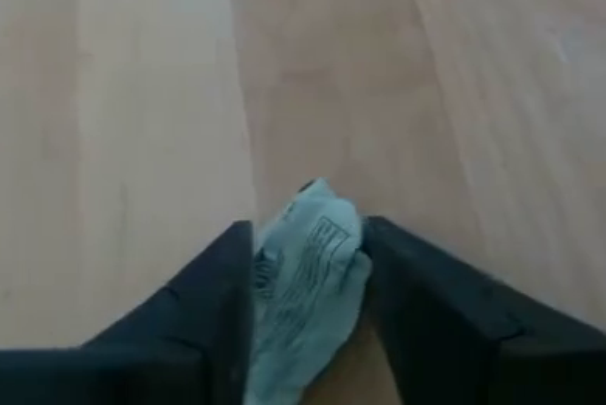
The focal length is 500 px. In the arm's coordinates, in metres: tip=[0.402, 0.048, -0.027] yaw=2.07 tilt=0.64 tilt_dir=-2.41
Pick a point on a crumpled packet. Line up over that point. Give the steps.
Crumpled packet: pixel (306, 250)
Where the gripper would land: (306, 235)
Offset right in the picture: about 0.001 m
Offset up in the picture: about -0.004 m
Picture right, in the arm's axes = (cos(yaw), sin(yaw)) = (cos(2.07), sin(2.07)) = (-0.479, 0.878)
Picture up, in the arm's axes = (-sin(yaw), cos(yaw)) = (-0.878, -0.479)
Move = offset right * picture right + offset up * picture up = 0.001 * (-0.479, 0.878) + (-0.004) * (-0.878, -0.479) = (0.003, 0.003) m
Target = tip + move = (0.402, 0.048) + (0.003, 0.003) = (0.405, 0.051) m
Length of the move = sqrt(0.003^2 + 0.003^2) = 0.004 m
Lined up to begin with (within 0.02 m)? 0.004 < 0.02, so yes
